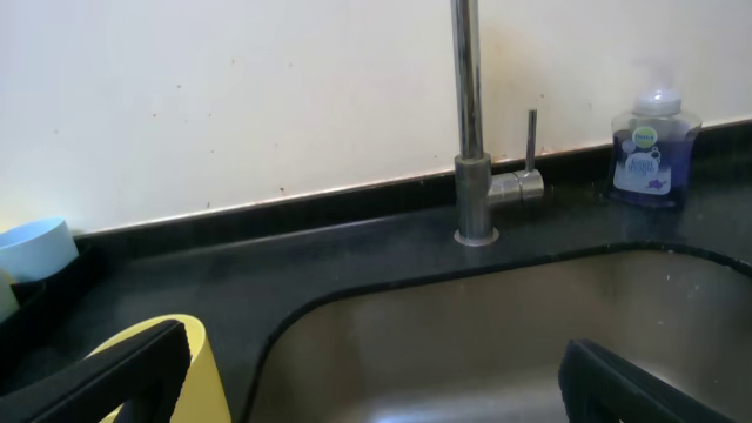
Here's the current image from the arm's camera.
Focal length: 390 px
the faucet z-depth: 41.6 centimeters
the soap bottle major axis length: 13.4 centimeters
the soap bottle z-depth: 43.5 centimeters
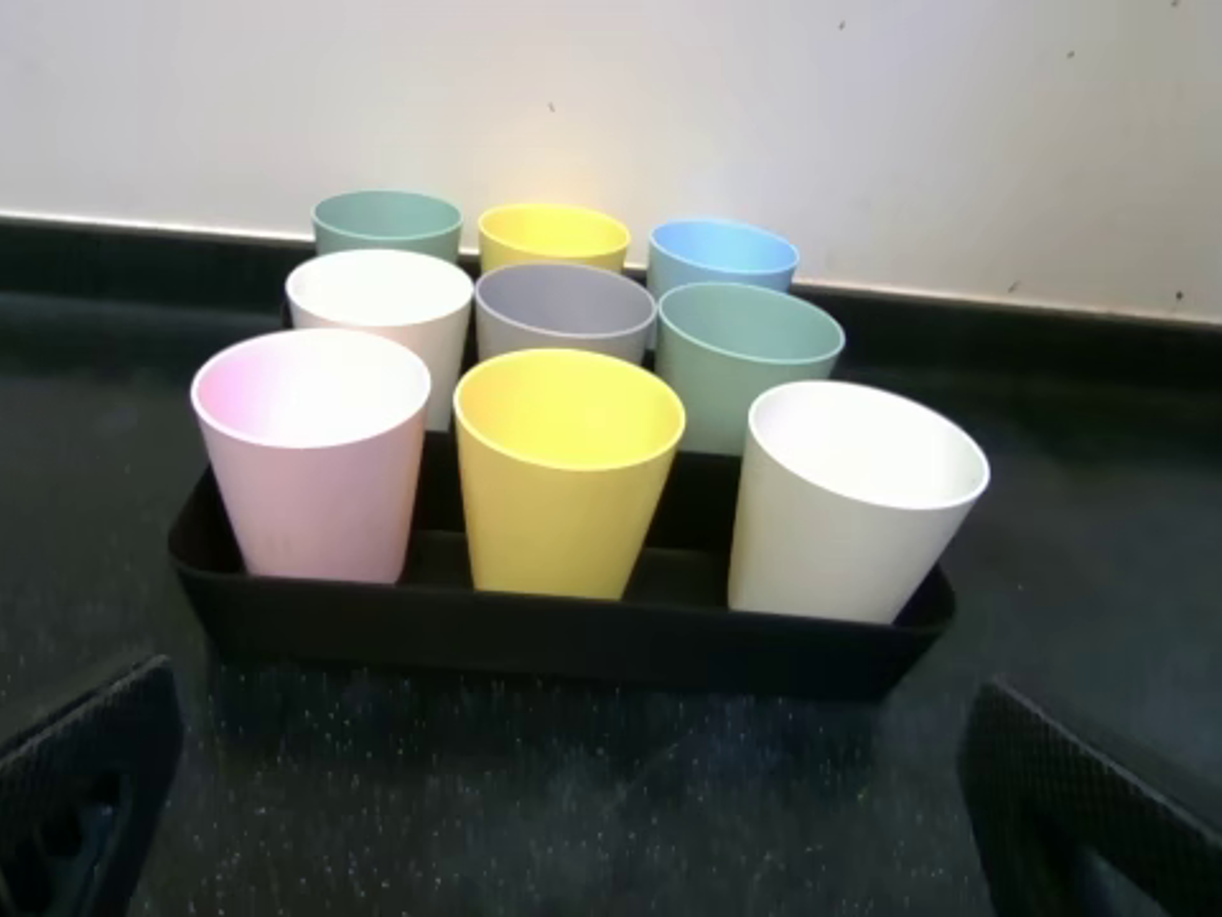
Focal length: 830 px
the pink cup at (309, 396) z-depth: 29.5 centimeters
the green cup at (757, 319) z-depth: 36.7 centimeters
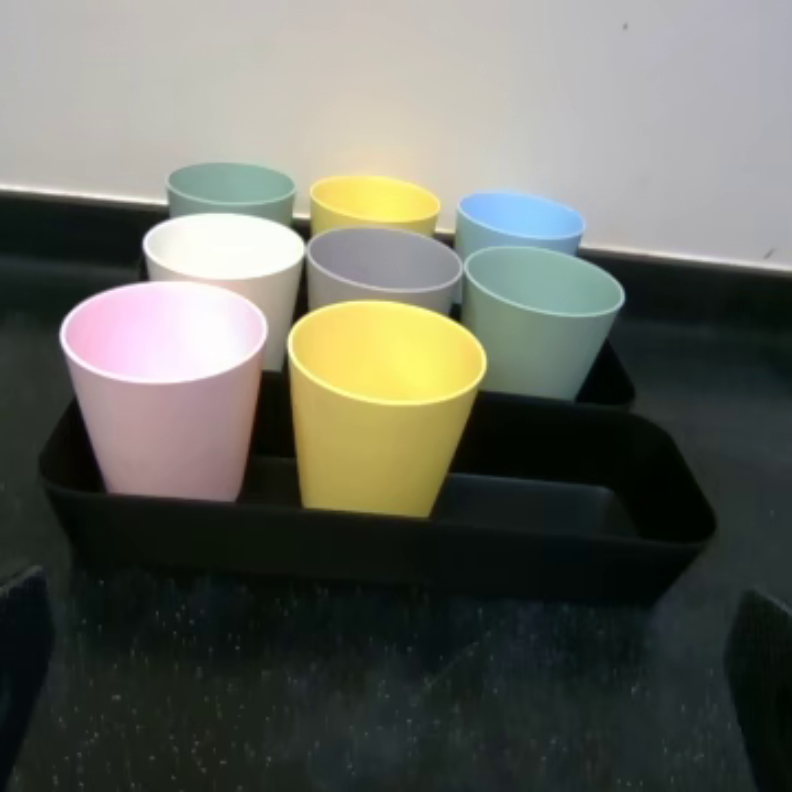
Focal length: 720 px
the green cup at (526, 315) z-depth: 31.0 centimeters
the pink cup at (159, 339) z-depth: 29.4 centimeters
